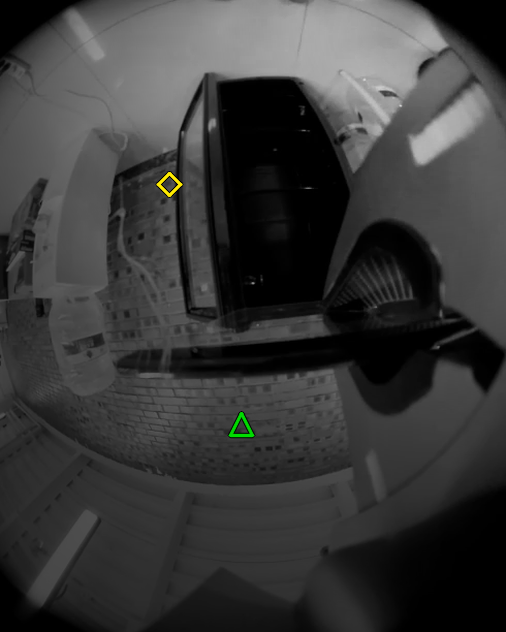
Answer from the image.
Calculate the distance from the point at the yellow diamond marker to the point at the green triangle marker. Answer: 136.4 cm
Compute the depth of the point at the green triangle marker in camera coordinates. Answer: 78.0 cm
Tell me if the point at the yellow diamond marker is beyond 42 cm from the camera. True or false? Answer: true
